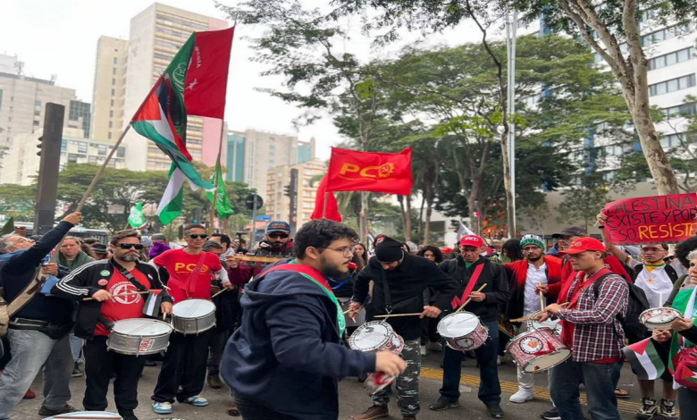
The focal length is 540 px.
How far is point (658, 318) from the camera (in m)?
3.650
